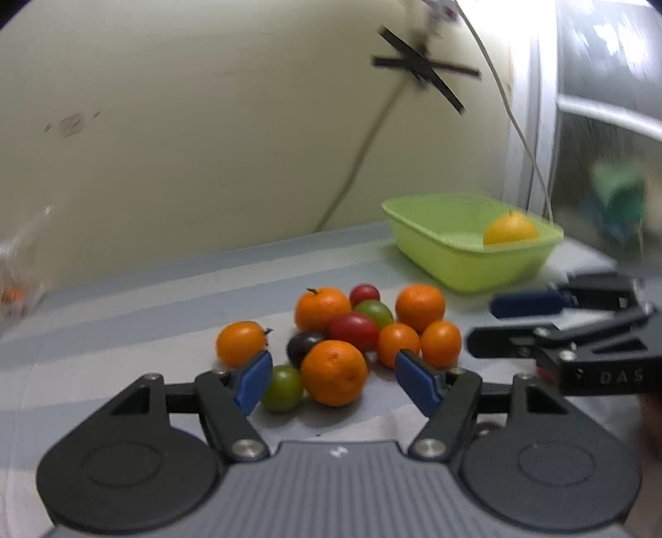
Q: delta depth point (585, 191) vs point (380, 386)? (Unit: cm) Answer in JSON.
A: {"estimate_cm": 27.1}
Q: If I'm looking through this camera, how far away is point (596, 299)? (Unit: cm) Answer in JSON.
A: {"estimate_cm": 14.8}
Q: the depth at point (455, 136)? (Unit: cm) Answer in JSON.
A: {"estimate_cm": 48.3}
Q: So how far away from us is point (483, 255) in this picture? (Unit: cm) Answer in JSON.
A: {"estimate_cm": 23.8}
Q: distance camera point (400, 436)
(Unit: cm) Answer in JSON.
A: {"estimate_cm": 15.4}
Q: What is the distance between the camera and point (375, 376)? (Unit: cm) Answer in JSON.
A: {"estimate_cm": 19.6}
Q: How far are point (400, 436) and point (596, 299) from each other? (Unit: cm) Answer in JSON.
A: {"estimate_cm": 15.2}
